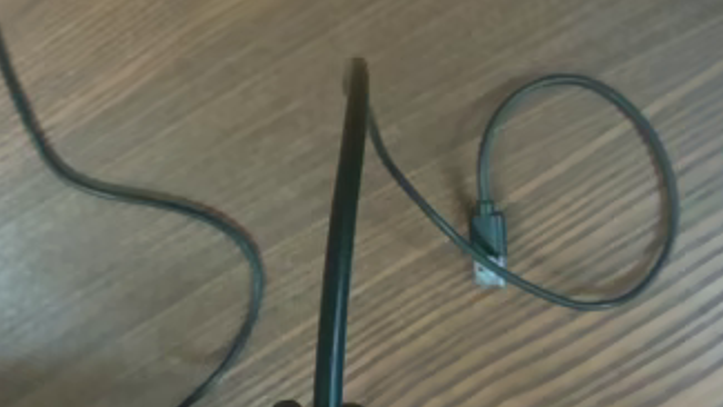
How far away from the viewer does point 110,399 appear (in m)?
0.298

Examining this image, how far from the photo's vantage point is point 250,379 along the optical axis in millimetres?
299

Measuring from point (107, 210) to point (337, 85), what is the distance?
0.353 feet

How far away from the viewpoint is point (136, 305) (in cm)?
29.6

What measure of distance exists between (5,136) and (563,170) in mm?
231

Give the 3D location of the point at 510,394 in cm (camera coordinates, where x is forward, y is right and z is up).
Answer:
(30.2, 6.0, -7.8)

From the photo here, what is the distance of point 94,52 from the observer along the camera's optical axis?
29.0 centimetres

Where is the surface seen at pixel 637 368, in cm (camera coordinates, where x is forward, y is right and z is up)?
(30.3, 11.2, -6.7)

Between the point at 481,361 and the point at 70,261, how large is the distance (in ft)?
0.573

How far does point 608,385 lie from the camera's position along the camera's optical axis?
30.3 centimetres

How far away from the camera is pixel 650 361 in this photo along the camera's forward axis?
0.303 metres

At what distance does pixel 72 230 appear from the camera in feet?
0.964

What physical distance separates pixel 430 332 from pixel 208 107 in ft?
0.425

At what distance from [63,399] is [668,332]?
251 millimetres

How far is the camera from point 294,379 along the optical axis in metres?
0.300

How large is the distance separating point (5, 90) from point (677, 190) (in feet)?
0.916

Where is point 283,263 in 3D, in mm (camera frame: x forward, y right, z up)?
(296, -32, -24)

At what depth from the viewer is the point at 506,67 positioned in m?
0.294
